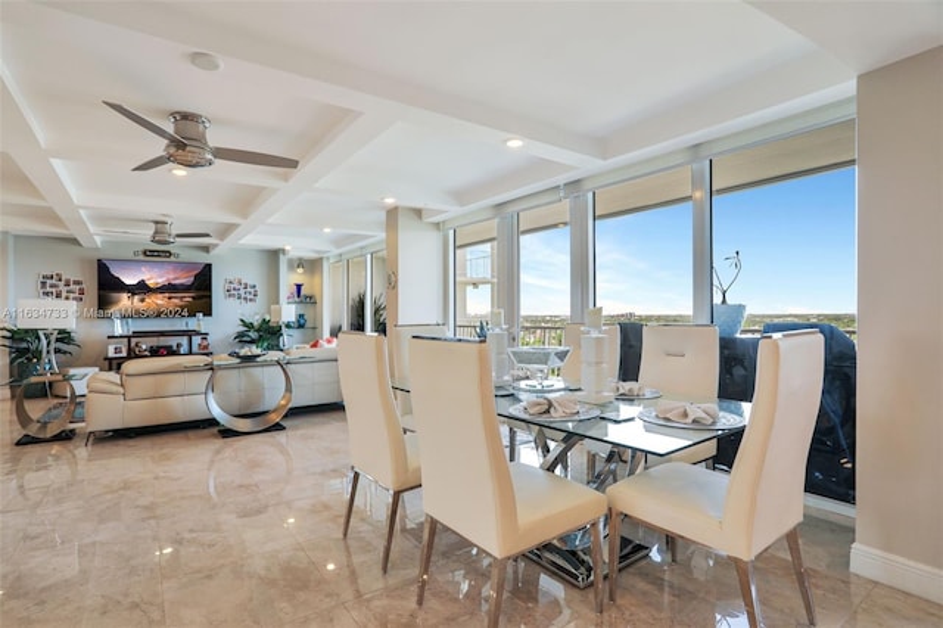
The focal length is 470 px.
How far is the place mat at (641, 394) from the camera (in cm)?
251.0
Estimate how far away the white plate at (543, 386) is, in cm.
278.5
